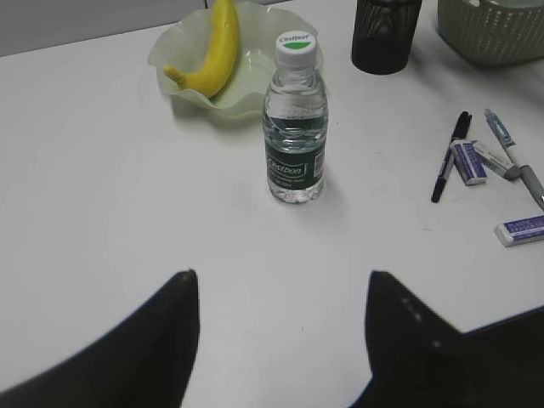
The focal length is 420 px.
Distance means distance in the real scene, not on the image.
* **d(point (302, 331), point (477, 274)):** 165 mm.
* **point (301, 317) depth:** 356 mm.
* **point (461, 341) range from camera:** 82 mm.
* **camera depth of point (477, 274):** 375 mm.
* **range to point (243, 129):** 502 mm.
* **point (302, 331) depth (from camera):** 349 mm.
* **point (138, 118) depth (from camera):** 523 mm.
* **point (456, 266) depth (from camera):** 379 mm.
